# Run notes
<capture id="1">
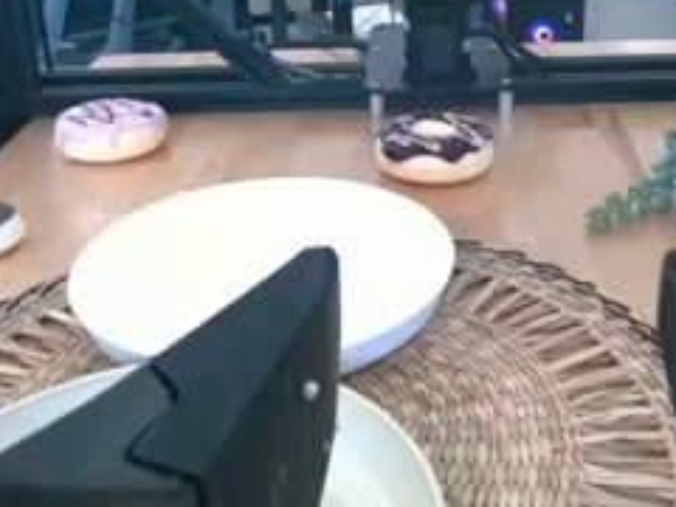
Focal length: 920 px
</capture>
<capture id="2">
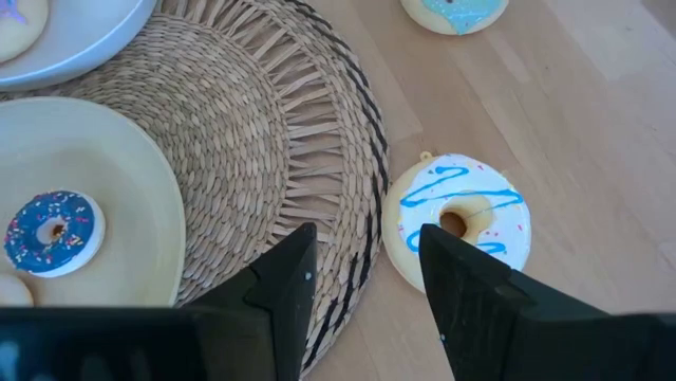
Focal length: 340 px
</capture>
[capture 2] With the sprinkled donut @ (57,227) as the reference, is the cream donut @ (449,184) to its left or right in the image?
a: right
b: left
a
